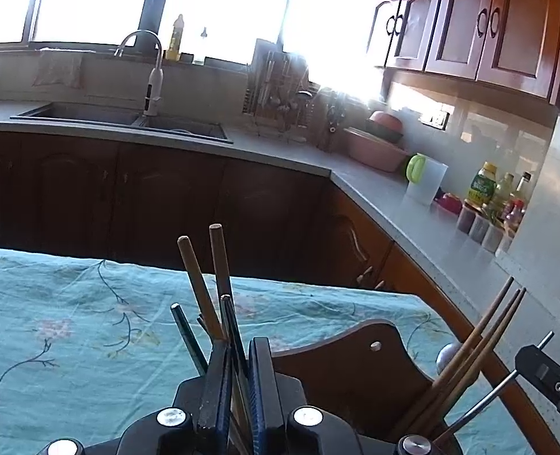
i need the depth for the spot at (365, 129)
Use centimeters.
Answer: ~165.4 centimeters.
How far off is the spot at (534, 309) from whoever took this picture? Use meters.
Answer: ~0.649 meters.
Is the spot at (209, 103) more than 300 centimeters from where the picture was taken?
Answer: No.
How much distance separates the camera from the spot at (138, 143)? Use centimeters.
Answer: ~104.6 centimeters.
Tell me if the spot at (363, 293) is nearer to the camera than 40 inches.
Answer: Yes.
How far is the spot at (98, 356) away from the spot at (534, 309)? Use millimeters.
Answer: ~850 millimeters.
